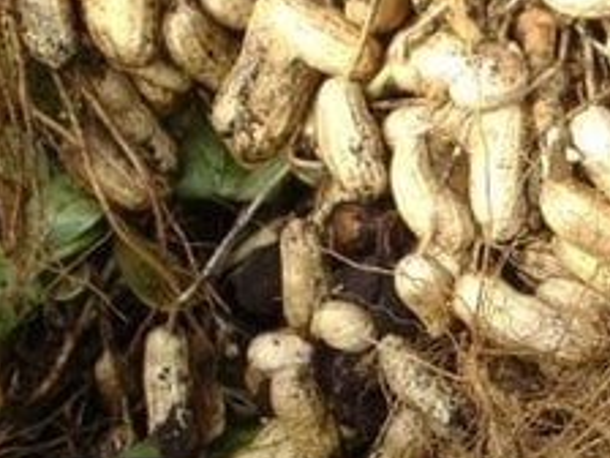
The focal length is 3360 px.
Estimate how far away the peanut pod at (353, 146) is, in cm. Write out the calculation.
Edges: (330, 78), (364, 199)
True size ≈ 3.0 cm
Size in the image = √((364 - 330)² + (199 - 78)²) = 126 px
Depth = focal length × true size / size in the image = 3360 × 3.0 / 126 = 80.0 cm
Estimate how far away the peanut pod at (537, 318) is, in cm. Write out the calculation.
Edges: (453, 288), (593, 356)
True size ≈ 3.6 cm
Size in the image = √((593 - 453)² + (356 - 288)²) = 156 px
Depth = focal length × true size / size in the image = 3360 × 3.6 / 156 = 77.5 cm
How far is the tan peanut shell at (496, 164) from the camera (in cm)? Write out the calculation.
Edges: (496, 106), (496, 244)
True size ≈ 3.2 cm
Size in the image = 244 - 106 = 138 px
Depth = focal length × true size / size in the image = 3360 × 3.2 / 138 = 77.9 cm
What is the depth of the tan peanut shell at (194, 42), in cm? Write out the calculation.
Edges: (163, 15), (227, 73)
True size ≈ 2.1 cm
Size in the image = √((227 - 163)² + (73 - 15)²) = 86 px
Depth = focal length × true size / size in the image = 3360 × 2.1 / 86 = 82.0 cm
